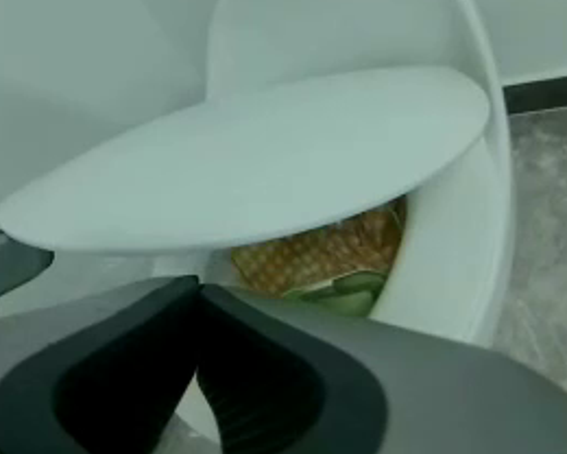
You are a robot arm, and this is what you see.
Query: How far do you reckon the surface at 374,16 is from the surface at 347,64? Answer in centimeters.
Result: 7.0 centimeters
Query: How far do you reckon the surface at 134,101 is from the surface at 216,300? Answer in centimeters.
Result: 79.7 centimeters
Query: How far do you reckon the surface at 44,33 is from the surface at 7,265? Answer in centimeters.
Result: 68.8 centimeters
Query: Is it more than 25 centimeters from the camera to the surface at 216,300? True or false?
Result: false
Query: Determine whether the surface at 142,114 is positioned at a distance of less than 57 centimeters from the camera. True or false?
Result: false
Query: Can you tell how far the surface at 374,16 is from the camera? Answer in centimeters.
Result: 33.8 centimeters
